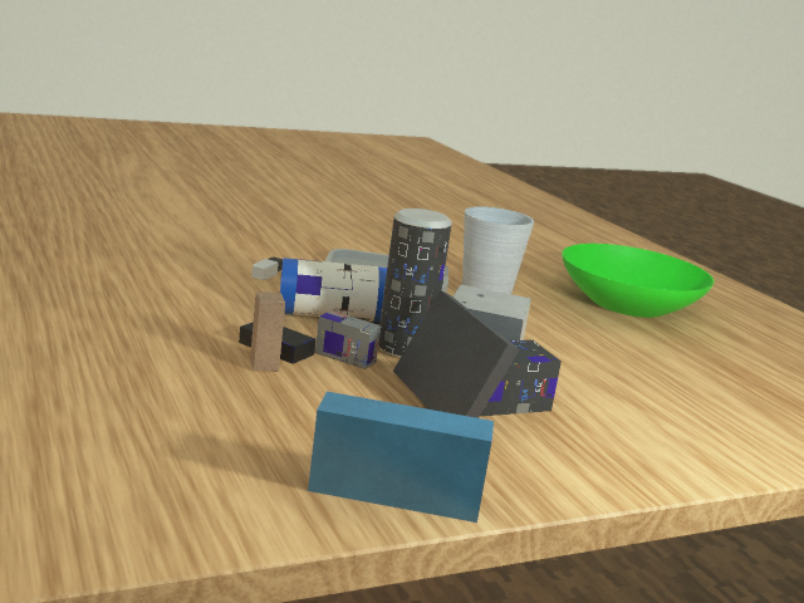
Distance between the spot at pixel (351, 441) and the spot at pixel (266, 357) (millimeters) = 208
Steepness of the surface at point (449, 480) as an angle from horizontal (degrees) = 90
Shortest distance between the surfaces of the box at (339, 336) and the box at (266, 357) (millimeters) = 44
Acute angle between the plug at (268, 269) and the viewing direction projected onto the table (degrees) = 19
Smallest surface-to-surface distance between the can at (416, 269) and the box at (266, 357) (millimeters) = 105
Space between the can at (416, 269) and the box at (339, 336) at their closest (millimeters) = 20
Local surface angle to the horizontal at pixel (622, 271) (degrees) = 43
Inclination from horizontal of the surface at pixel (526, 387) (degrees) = 90
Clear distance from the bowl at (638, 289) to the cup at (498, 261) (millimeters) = 57
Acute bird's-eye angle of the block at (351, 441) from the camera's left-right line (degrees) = 8
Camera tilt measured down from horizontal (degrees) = 19
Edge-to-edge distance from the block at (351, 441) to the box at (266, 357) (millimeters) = 166
